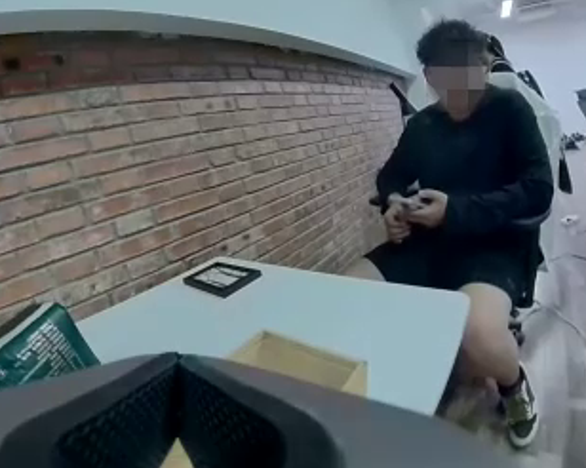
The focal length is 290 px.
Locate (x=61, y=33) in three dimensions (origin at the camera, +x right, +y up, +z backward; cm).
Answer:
(-52.9, 51.3, -45.5)

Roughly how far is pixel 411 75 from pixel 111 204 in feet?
9.409

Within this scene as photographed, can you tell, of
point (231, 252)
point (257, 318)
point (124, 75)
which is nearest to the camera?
point (257, 318)

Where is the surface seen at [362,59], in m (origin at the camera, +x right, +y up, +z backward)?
(0.479, 1.033, -1.662)

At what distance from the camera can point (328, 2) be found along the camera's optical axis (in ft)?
4.260

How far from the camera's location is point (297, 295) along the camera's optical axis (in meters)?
0.530

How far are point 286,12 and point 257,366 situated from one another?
1.229 meters

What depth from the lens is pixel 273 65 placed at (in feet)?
3.646

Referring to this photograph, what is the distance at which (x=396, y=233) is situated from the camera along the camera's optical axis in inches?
39.76

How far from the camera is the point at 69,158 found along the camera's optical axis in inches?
20.16

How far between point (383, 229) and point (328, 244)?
0.765 meters

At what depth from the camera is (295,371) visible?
0.285 meters

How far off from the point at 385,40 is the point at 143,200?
2.179m

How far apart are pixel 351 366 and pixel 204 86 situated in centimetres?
89.1

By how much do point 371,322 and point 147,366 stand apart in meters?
0.386

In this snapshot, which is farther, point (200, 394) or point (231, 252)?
point (231, 252)

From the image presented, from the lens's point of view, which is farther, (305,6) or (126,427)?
(305,6)

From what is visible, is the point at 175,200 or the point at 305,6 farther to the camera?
the point at 305,6

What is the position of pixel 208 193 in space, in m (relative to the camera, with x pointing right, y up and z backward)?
(-0.256, 0.127, -0.857)

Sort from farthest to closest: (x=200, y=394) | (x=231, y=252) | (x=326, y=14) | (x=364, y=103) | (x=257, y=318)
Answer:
(x=364, y=103) > (x=326, y=14) > (x=231, y=252) > (x=257, y=318) > (x=200, y=394)

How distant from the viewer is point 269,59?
43.01 inches

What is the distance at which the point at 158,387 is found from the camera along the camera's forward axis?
8.7 centimetres

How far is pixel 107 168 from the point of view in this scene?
0.593m
